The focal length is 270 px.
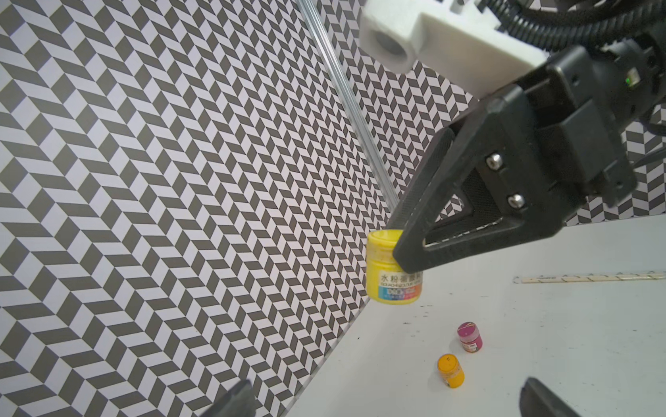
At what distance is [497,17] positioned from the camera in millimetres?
127

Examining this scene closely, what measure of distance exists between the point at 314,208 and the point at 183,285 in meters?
0.305

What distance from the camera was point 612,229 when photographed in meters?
0.437

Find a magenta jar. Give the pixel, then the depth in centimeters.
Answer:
(470, 338), 38.1 centimeters

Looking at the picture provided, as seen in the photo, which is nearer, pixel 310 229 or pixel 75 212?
pixel 75 212

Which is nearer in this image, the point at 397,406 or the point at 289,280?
the point at 397,406

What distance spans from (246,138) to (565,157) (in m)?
0.565

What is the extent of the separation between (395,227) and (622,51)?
0.141m

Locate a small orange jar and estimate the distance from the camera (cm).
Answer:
(449,369), 35.2 cm

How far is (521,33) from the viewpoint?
0.124m

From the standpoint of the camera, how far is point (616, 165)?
0.097m

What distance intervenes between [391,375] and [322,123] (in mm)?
577

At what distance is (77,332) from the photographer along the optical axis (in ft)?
1.273

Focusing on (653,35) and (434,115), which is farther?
(434,115)

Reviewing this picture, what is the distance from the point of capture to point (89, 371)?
387 mm

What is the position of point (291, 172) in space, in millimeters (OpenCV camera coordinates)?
(-87, -73, 644)

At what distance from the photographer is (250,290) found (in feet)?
1.754

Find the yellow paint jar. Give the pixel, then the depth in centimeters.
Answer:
(393,272), 14.0 centimeters

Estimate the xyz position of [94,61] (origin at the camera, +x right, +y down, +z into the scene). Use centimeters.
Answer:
(-33.0, -19.1, 45.9)

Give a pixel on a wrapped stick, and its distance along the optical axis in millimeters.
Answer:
(592, 277), 377 millimeters

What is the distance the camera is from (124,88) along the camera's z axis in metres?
0.475
